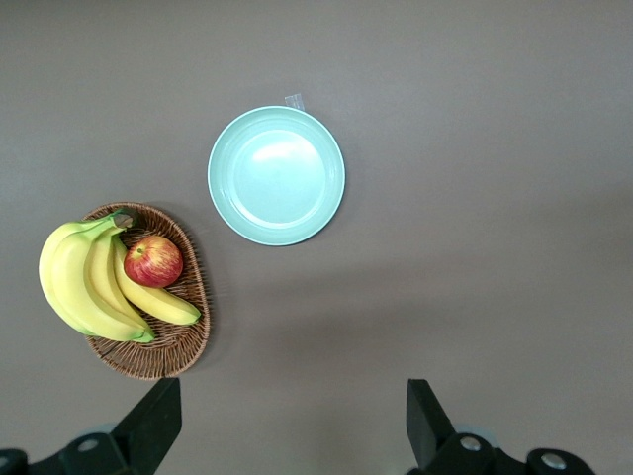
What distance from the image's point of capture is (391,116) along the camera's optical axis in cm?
55.2

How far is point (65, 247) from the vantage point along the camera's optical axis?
0.488m

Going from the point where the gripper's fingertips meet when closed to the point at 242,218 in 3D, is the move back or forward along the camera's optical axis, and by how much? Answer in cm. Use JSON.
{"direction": "forward", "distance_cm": 40.7}

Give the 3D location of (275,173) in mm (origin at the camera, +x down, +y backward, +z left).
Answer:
(-101, -567, 65)

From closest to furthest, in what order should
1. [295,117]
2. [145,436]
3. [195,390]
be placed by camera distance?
[145,436]
[295,117]
[195,390]

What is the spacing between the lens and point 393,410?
0.619 m

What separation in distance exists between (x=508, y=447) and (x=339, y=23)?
707mm

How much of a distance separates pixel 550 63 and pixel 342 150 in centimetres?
31.3

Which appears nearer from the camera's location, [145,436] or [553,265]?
[145,436]

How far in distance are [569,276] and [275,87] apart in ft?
1.710

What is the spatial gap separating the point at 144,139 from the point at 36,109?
17.1 centimetres

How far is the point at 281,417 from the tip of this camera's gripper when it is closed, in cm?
52.1

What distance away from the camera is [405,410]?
0.619 meters

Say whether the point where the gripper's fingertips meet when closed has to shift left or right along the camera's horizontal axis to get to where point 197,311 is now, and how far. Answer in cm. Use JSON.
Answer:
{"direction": "left", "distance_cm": 17.3}

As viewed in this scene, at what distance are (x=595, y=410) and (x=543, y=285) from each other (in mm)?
225

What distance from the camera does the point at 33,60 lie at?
0.563 metres

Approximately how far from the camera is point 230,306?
60.6 cm

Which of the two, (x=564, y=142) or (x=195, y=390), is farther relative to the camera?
(x=195, y=390)

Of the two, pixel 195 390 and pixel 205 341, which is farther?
pixel 195 390

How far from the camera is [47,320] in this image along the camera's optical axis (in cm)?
62.3

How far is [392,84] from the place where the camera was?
546 millimetres

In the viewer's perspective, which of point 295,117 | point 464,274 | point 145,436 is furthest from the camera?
point 464,274

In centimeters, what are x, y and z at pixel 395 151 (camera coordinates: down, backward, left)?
(-13.1, -56.0, -11.0)

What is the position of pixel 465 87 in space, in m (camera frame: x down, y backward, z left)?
(-0.219, -0.542, -0.207)

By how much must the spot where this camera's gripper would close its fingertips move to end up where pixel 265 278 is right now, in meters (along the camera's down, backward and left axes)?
(-0.005, -0.432, 0.074)

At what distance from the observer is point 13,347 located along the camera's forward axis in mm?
633

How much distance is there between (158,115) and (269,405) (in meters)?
0.487
